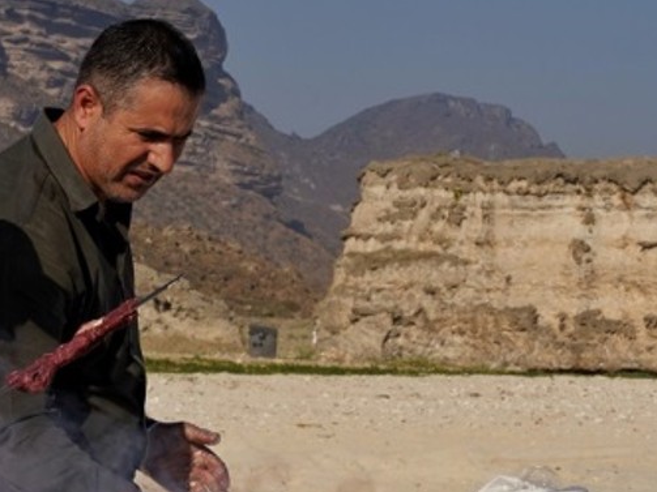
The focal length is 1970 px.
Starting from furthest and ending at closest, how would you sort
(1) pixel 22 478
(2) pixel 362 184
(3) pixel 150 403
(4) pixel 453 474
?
1. (2) pixel 362 184
2. (3) pixel 150 403
3. (4) pixel 453 474
4. (1) pixel 22 478

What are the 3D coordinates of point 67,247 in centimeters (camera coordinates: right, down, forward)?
(-60, 0, 452)

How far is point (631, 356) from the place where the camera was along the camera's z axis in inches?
1361

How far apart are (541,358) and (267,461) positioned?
1835 cm

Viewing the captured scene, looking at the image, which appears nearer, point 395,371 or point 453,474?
point 453,474

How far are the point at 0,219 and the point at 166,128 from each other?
0.46m

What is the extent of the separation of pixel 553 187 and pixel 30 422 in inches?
1265

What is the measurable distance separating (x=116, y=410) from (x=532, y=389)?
23108 mm

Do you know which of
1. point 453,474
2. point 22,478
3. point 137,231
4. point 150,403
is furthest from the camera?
point 137,231

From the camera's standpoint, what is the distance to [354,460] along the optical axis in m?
17.0

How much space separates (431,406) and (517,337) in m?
12.4

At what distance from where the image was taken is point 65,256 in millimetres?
4512

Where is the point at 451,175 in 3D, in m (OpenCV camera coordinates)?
(2.31, -1.32, 36.96)

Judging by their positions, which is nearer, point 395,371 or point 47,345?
point 47,345

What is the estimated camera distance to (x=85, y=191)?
4613 millimetres

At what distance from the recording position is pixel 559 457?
58.5 feet

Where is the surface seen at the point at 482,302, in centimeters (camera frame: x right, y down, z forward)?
(282, 103, 3586)

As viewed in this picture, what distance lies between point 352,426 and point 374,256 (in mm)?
16854

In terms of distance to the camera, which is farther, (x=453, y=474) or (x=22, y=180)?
(x=453, y=474)

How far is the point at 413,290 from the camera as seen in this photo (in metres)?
36.4

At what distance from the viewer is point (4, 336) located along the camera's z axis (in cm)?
434

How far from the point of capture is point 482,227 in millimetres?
36334

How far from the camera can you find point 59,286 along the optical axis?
4.46 metres
